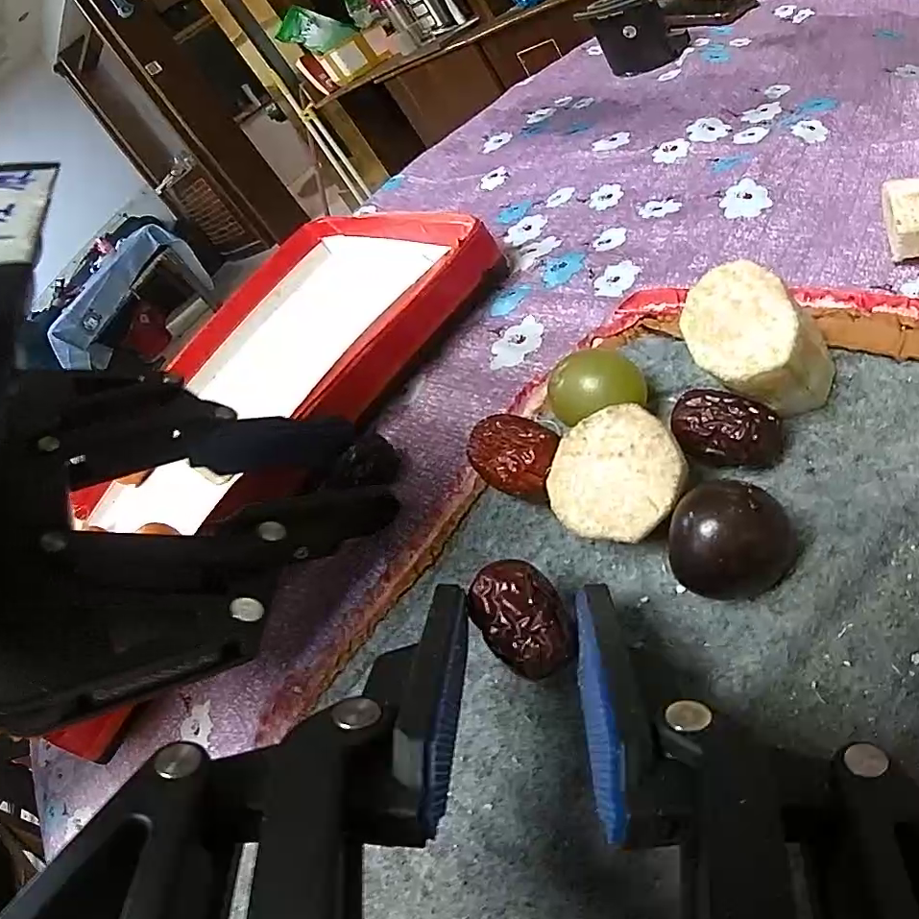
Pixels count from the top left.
If the purple flowered cloth @ (765, 146) were dragged vertically to the bottom of the photo, would the bottom-right quarter contain it? Answer: yes
If the items were numbered upward starting from the bottom of the picture, which of the dark date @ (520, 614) or the green grape @ (590, 380) gets the larger number? Answer: the green grape
